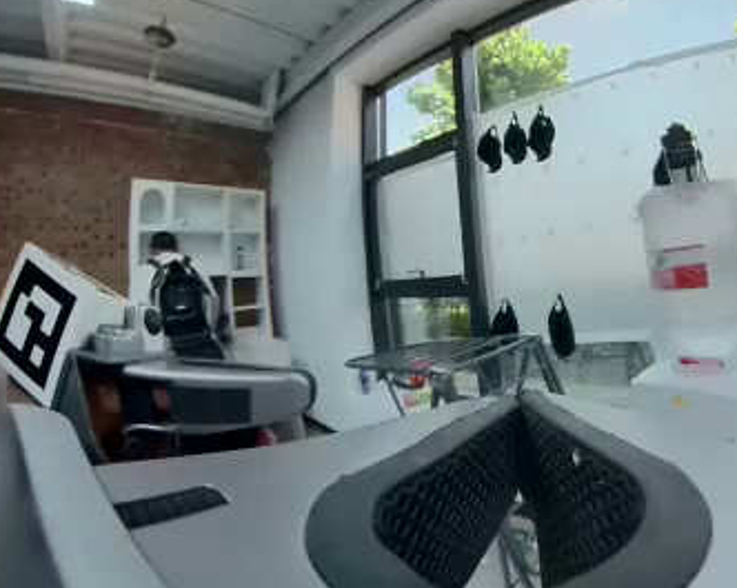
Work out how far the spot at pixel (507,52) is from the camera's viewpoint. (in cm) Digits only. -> 145.2
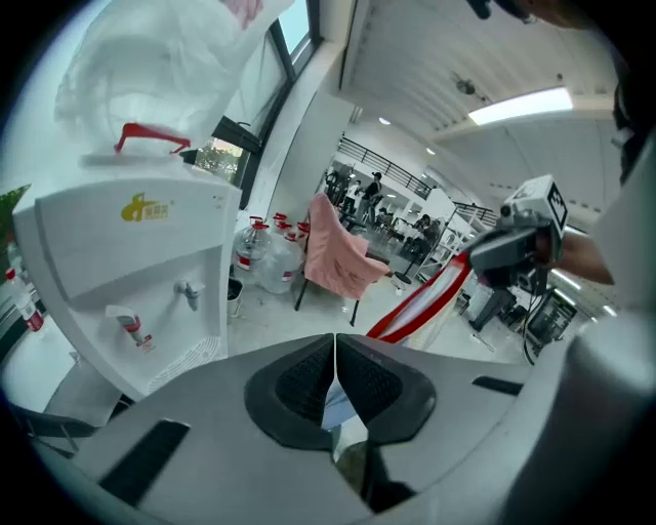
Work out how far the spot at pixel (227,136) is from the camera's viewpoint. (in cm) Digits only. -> 77.2
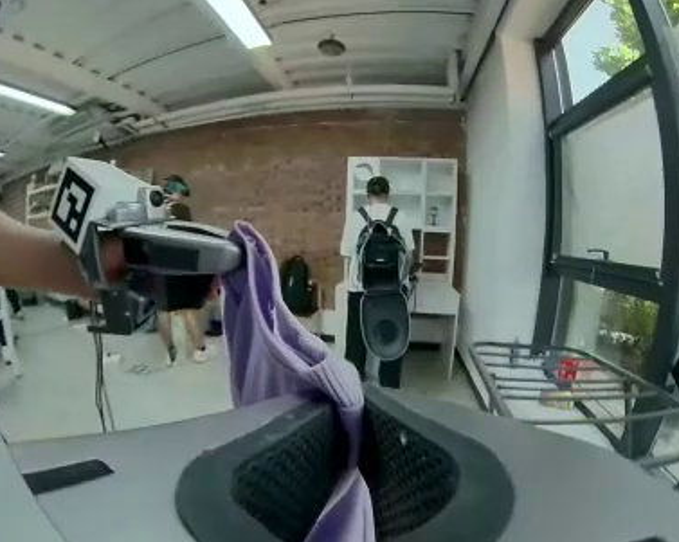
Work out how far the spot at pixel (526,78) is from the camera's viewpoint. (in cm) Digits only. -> 131.9
